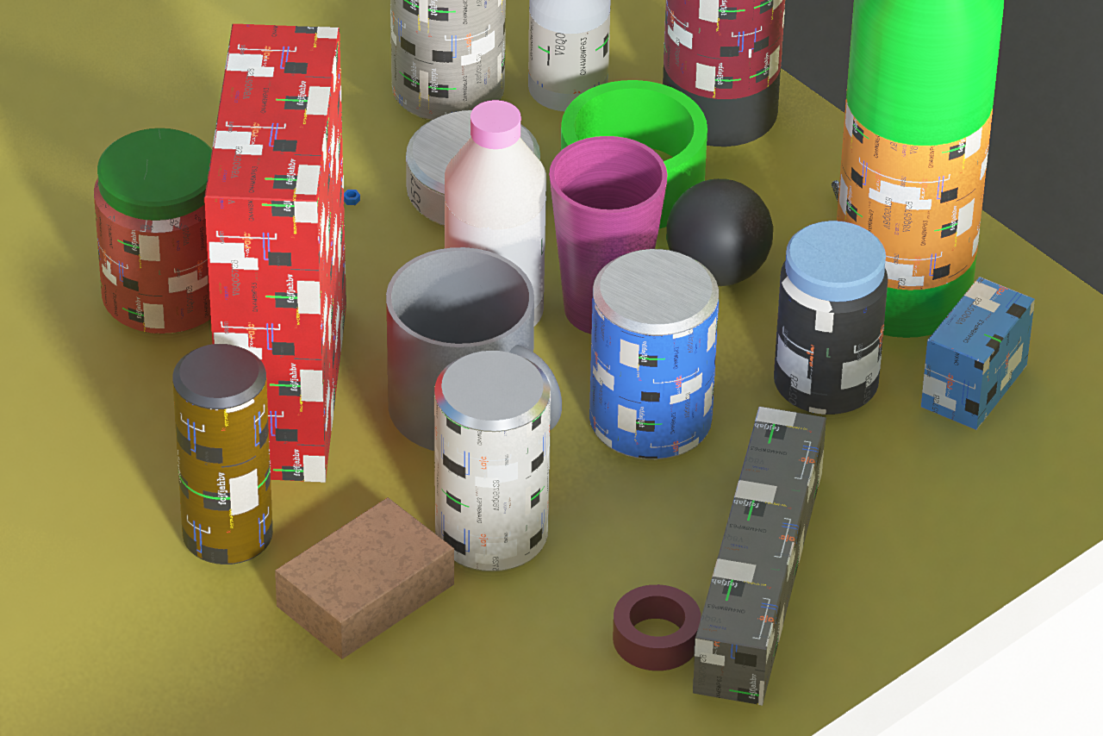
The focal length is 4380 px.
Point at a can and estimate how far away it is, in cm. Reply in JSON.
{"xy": [223, 453], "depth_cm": 248.3}
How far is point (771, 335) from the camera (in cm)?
270.0
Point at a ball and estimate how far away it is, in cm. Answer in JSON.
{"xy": [721, 229], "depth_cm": 268.5}
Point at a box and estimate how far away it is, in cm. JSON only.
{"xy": [282, 230], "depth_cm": 246.4}
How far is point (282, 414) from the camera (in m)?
2.563
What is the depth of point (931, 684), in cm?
210.5
